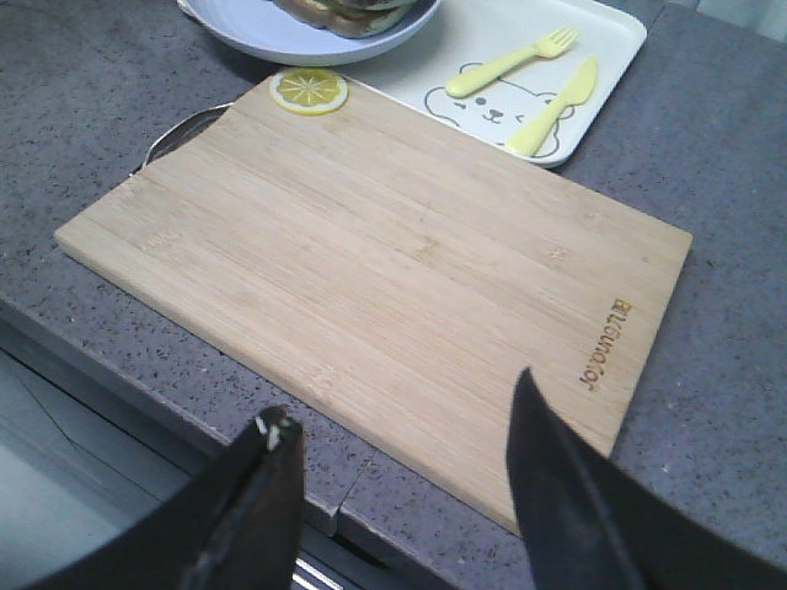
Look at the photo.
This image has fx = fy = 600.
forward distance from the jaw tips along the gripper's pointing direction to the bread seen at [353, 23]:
17 inches
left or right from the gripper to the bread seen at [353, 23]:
left
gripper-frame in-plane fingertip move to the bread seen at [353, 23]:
left: 1 inch, then up: 4 inches
